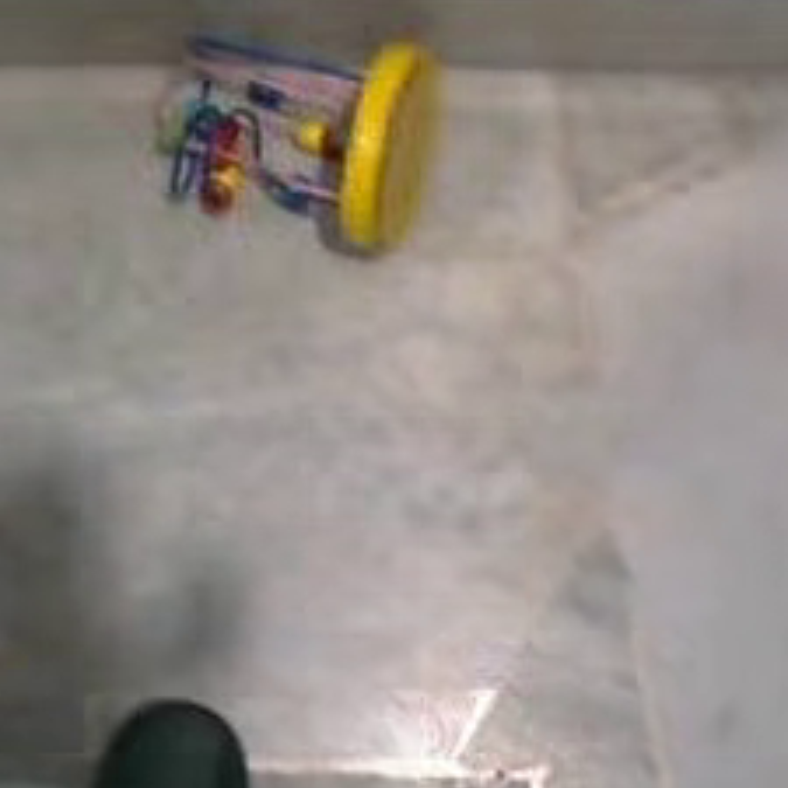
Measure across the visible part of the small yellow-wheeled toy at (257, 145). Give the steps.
Physical span ~ 12.4 cm
Edge pixels: (162, 144), (428, 149)
Apparent span = sqrt((428 - 162)**2 + (149 - 144)**2) = 266 px
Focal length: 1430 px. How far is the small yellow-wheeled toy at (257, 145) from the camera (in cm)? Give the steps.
Distance from the camera = focal length * physical span / apparent span = 1430 * 12.4 / 266 = 66.7 cm
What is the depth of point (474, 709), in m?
0.64
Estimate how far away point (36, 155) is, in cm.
65.9
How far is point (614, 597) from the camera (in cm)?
64.8
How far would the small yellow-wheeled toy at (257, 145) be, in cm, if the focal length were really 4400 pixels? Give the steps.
Distance from the camera = focal length * physical span / apparent span = 4400 * 12.4 / 266 = 205.1 cm
